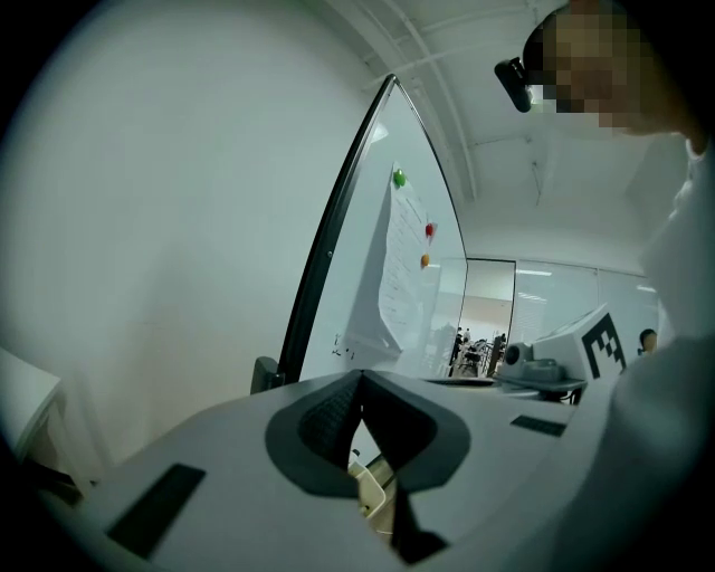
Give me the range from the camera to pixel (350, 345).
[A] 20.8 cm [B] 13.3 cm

A

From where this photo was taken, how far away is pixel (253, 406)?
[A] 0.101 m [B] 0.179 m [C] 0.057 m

C

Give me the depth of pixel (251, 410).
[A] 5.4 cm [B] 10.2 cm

A

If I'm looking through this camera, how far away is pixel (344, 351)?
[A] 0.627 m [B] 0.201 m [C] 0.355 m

B

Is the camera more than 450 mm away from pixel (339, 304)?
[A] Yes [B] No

B

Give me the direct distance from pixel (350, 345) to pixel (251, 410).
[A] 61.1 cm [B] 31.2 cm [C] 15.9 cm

C

